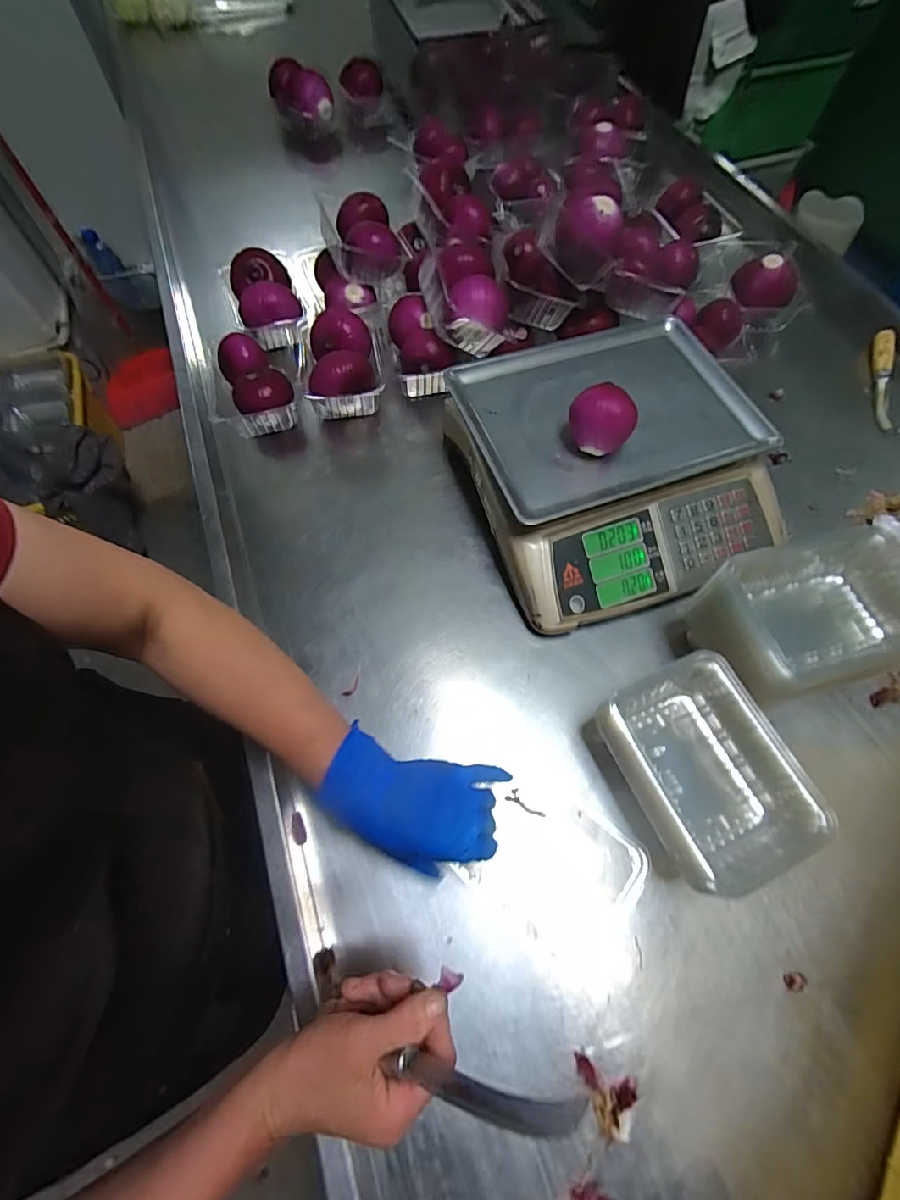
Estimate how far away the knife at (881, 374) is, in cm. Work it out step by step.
Edge pixels: (884, 328), (881, 431)
Real span across the view: about 17.0 cm
Apparent span = sqrt((884 - 881)^2 + (431 - 328)^2) = 103 px
Focal length: about 490 px
Distance = focal length * real span / apparent span = 490 * 17.0 / 103 = 80.9 cm
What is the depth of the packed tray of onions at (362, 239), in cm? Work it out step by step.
Edge pixels: (344, 198), (378, 285)
Real span across the view: about 16.0 cm
Apparent span = sqrt((378 - 344)^2 + (285 - 198)^2) = 93 px
Distance = focal length * real span / apparent span = 490 * 16.0 / 93 = 84.3 cm
